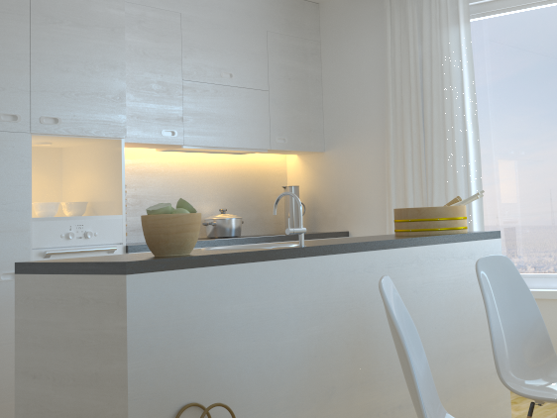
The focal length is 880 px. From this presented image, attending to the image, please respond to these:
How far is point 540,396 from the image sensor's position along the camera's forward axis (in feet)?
9.01

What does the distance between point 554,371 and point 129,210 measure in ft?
11.0

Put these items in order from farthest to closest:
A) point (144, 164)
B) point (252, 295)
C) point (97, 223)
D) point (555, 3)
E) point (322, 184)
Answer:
1. point (322, 184)
2. point (144, 164)
3. point (555, 3)
4. point (97, 223)
5. point (252, 295)

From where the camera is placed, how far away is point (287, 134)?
249 inches

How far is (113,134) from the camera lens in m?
4.96

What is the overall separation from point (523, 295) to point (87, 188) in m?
2.93

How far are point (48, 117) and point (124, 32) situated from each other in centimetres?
72

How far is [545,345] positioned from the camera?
3.11m

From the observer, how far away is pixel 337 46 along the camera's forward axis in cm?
654

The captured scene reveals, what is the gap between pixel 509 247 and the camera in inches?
225

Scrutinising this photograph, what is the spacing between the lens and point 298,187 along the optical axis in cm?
663

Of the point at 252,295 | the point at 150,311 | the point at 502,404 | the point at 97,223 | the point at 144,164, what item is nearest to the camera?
the point at 150,311

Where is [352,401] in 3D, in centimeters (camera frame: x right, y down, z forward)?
(30, 76, 355)

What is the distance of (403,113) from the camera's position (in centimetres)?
605

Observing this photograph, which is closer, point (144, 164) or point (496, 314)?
point (496, 314)

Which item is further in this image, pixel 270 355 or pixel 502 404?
pixel 502 404

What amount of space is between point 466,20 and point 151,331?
375cm

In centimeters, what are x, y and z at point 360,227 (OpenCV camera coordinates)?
(60, 13, 643)

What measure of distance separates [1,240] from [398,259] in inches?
77.6

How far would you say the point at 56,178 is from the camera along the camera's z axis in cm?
537

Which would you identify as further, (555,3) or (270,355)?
(555,3)

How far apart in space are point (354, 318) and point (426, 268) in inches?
22.6

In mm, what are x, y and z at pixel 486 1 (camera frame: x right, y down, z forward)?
(1394, -1393, 5717)
